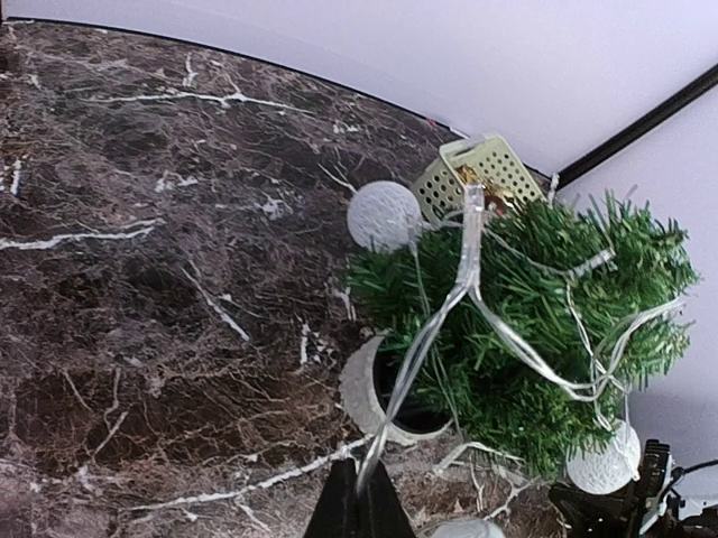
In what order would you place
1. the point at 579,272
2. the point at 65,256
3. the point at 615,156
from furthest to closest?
the point at 615,156
the point at 65,256
the point at 579,272

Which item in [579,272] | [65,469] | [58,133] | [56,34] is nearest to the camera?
[579,272]

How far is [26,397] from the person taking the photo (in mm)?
206

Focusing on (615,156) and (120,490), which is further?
(615,156)

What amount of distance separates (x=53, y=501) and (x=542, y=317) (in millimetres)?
341

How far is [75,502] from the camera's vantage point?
195 mm

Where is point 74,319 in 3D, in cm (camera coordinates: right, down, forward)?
(-21.7, 3.9, 24.9)

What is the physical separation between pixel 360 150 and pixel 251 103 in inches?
6.15

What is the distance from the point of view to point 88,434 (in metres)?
0.222

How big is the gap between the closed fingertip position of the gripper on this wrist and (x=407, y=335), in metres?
0.126

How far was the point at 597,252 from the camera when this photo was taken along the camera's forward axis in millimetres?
156

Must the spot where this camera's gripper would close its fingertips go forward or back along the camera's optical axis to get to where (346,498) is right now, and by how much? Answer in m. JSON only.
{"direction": "back", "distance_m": 0.022}

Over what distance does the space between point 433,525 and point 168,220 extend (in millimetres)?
399

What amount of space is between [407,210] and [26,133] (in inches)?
14.60

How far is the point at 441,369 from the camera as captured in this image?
20.3 centimetres

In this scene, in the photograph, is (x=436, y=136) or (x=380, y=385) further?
(x=436, y=136)

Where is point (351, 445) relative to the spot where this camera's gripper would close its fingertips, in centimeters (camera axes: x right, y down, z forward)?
(0.0, 10.7, 23.7)

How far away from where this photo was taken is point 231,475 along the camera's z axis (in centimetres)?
26.6

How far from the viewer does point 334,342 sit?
1.198 ft

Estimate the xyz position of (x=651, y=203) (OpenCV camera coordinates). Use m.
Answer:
(0.677, -0.150, 0.670)

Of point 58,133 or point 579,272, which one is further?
point 58,133

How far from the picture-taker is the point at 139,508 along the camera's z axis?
0.719 feet

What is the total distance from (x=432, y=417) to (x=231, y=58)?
49.1 cm

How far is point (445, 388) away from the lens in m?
0.197

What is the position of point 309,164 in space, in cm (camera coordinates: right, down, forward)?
(-4.7, -12.5, 44.0)

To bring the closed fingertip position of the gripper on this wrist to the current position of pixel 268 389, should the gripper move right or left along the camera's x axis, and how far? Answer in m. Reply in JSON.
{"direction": "left", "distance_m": 0.071}

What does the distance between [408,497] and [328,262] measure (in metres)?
0.255
